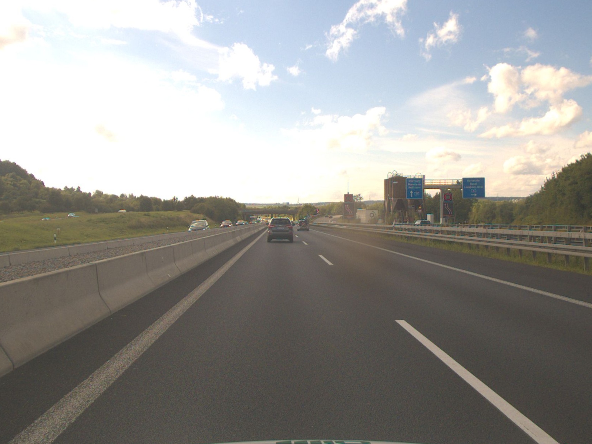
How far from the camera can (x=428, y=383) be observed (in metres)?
5.83

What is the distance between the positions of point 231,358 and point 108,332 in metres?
2.37

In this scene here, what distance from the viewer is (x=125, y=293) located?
1068 cm

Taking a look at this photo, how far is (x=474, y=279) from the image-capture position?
15.8m

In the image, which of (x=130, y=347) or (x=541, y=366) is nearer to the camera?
(x=541, y=366)

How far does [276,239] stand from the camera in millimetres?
41138

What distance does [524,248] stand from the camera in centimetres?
2361

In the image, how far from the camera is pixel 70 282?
8222 mm

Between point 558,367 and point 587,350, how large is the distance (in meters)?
1.07

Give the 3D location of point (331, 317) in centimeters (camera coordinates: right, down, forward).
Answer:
(57, 147, 963)

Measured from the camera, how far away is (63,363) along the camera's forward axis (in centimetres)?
635

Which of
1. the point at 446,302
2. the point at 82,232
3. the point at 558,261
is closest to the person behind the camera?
the point at 446,302

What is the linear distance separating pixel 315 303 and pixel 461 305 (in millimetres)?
2690

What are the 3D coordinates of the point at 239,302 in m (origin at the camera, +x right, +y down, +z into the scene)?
(-1.09, 1.46, 11.39)

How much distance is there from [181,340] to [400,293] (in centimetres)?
627

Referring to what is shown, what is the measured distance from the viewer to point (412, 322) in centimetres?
905

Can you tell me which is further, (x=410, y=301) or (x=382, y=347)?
(x=410, y=301)

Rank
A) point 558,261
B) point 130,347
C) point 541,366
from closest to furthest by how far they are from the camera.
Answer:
point 541,366
point 130,347
point 558,261

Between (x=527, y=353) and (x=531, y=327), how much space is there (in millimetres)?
1913

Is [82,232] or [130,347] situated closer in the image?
[130,347]

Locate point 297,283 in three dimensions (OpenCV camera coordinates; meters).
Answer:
(0.04, 1.43, 14.67)

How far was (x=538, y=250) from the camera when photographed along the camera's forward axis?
910 inches

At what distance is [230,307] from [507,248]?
2279 centimetres
